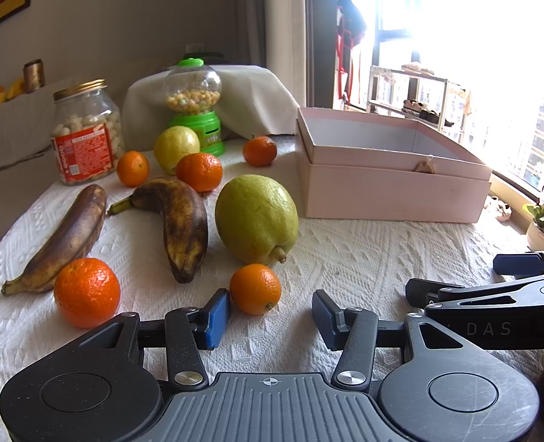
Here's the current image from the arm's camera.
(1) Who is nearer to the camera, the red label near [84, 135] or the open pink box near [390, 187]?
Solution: The open pink box.
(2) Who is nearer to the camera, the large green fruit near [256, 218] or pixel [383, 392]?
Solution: Pixel [383, 392].
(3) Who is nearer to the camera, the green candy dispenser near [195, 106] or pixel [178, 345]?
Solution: Pixel [178, 345].
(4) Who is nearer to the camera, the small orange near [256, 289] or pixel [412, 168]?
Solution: The small orange near [256, 289].
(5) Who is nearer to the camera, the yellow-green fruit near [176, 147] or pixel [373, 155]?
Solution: Pixel [373, 155].
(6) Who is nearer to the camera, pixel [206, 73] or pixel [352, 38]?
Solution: Pixel [206, 73].
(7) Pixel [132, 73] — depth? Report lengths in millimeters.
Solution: 833 millimeters.
